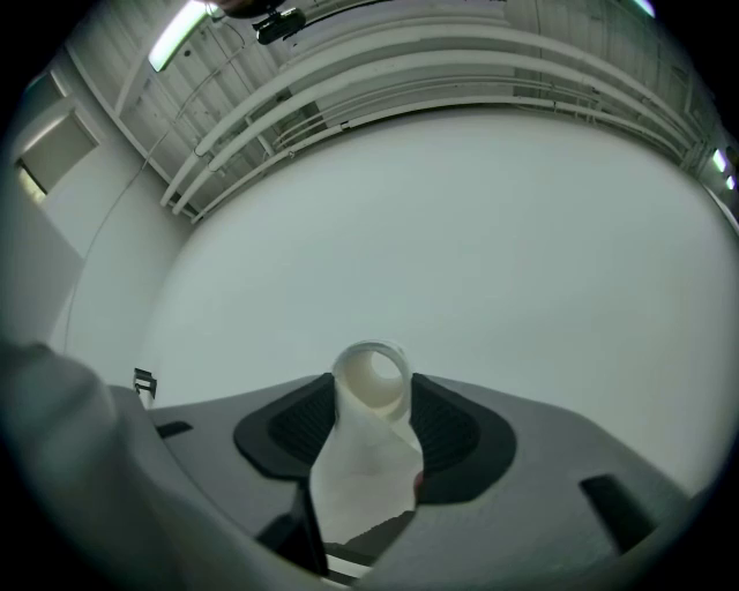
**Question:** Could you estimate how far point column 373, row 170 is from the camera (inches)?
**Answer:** 20.5 inches from the camera.

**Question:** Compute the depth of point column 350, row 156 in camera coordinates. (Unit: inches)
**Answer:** 26.1 inches, roughly.

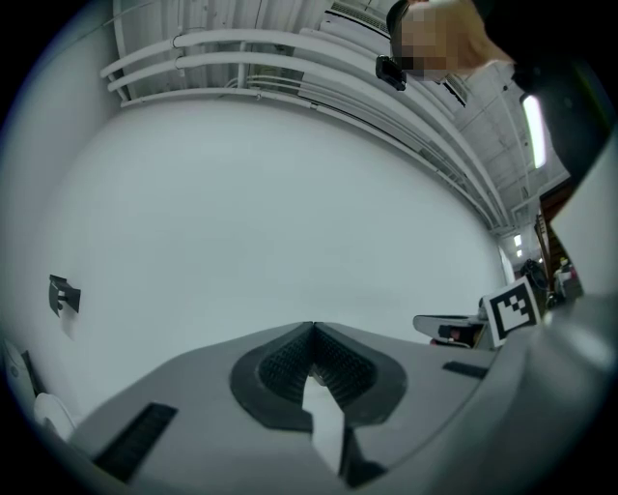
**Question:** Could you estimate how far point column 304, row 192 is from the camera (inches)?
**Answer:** 23.3 inches from the camera.

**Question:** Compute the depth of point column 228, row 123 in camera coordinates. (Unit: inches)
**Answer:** 24.6 inches, roughly.

